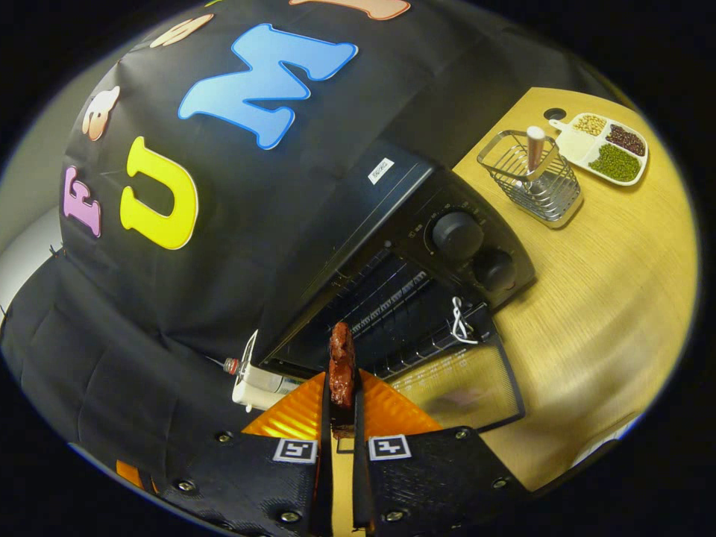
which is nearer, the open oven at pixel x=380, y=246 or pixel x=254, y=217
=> open oven at pixel x=380, y=246
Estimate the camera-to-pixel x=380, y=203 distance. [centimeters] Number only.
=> 16.3
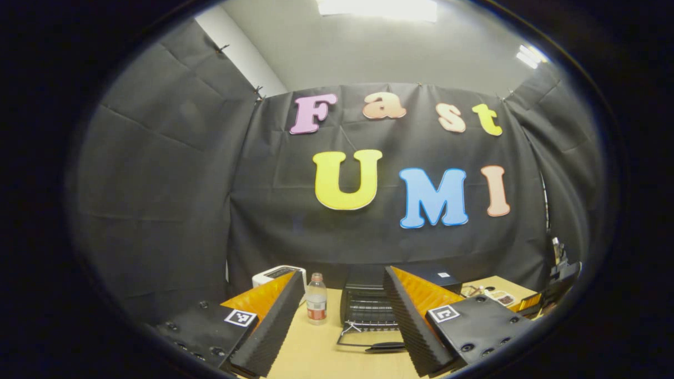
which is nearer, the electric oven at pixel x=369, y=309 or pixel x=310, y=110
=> electric oven at pixel x=369, y=309
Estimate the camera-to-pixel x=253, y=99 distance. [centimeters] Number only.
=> 124.8
